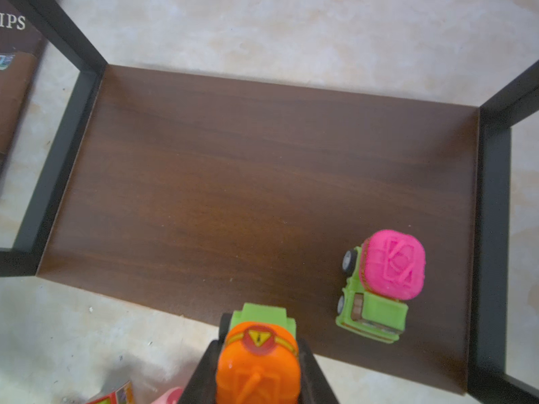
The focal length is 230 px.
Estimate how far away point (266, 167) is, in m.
0.158
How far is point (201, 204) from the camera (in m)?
0.156
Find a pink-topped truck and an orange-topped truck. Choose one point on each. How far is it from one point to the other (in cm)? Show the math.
Pink-topped truck: pixel (381, 287), depth ≈ 10.3 cm
Orange-topped truck: pixel (257, 367), depth ≈ 6.2 cm
Gap across the image ≈ 5.7 cm
Depth gap = 10.3 − 6.2 = 4.1 cm
Distance = √(gap across the image² + depth gap²) = √(5.7² + 4.1²) = 7.0 cm
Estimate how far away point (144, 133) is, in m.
0.172
